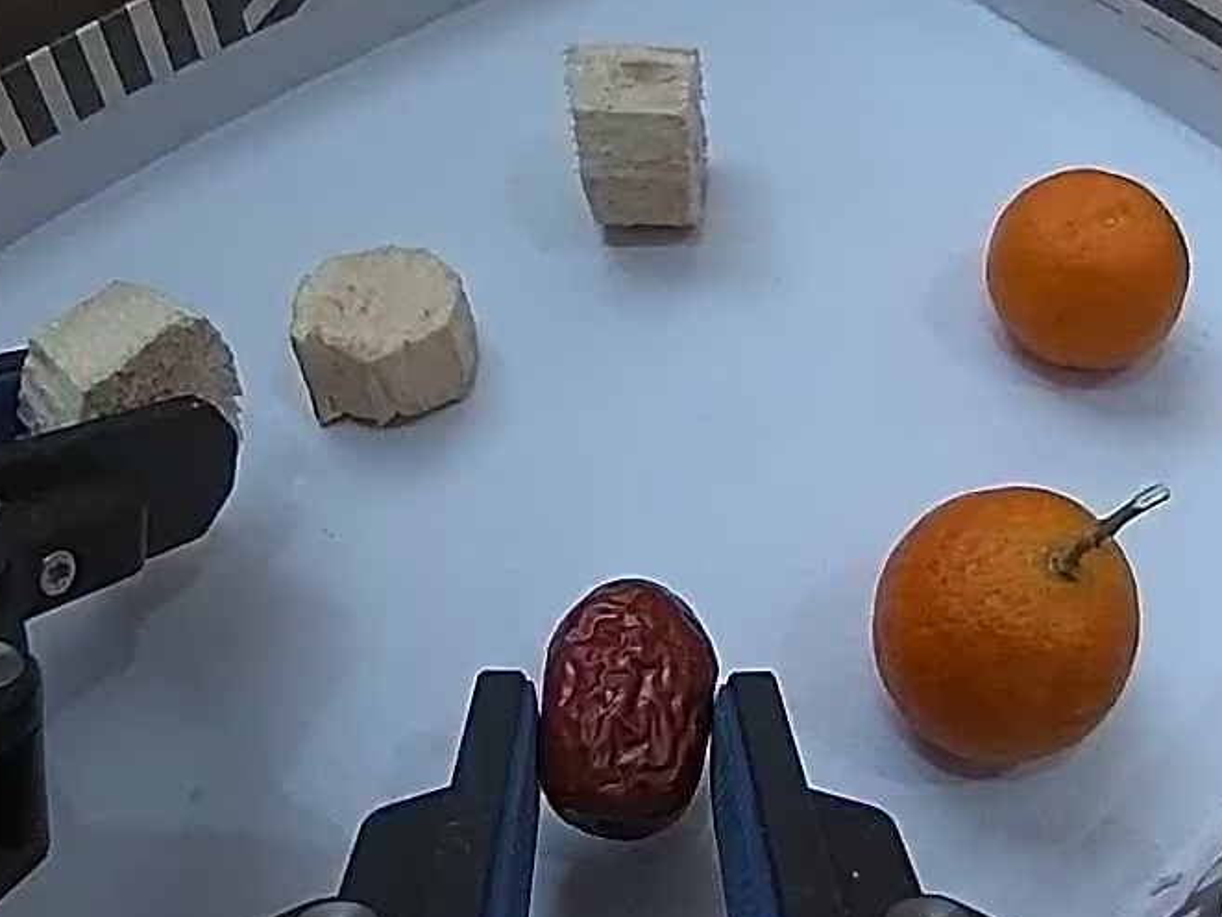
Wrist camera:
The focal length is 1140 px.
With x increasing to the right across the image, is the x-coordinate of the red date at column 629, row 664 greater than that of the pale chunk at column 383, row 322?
yes
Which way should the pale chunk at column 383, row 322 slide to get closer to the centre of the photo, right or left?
right
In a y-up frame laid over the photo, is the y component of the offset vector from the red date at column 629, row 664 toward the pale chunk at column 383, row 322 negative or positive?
positive
